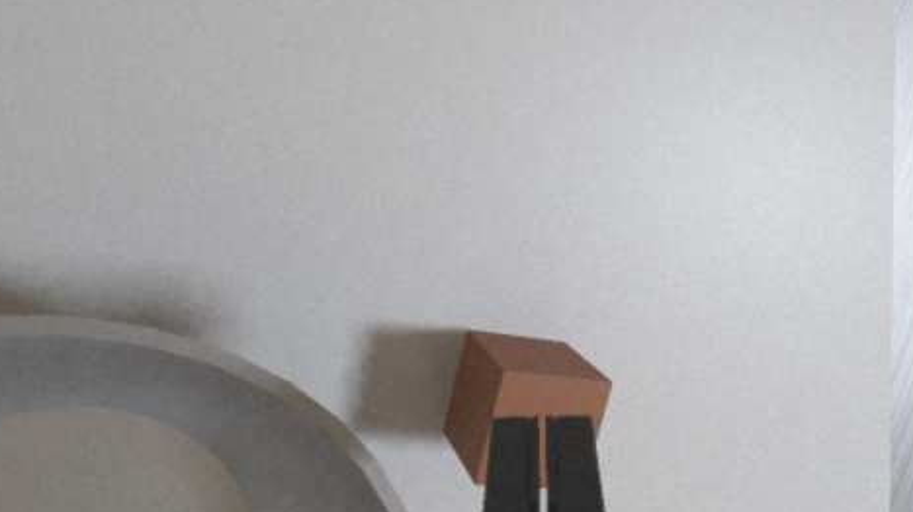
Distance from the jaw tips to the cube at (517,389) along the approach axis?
32 mm
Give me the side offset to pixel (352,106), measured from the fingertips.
Left: 39 mm
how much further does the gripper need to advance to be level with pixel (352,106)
49 mm
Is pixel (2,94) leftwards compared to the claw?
Yes
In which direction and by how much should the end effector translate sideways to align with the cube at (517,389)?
Left: 5 mm
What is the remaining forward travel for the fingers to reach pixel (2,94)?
27 mm
